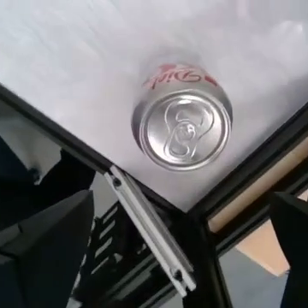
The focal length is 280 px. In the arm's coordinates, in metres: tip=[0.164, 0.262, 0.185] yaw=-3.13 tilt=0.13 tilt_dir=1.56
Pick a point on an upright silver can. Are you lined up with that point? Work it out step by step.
Upright silver can: pixel (181, 128)
Where the gripper would land: (175, 135)
Offset right in the image: about 0.003 m
Offset up in the image: about 0.005 m
Image right, in the arm's axes = (cos(yaw), sin(yaw)) = (cos(-3.13), sin(-3.13)) = (-1.000, -0.012)
Image up, in the arm's axes = (-sin(yaw), cos(yaw)) = (0.012, -1.000)
Move = offset right * image right + offset up * image up = 0.003 * (-1.000, -0.012) + 0.005 * (0.012, -1.000) = (-0.003, -0.005) m
Target = tip + move = (0.164, 0.262) + (-0.003, -0.005) = (0.161, 0.257) m
Distance to move = sqrt((-0.003)^2 + (-0.005)^2) = 0.006 m
Lined up (within 0.02 m)? 0.006 < 0.02, so yes
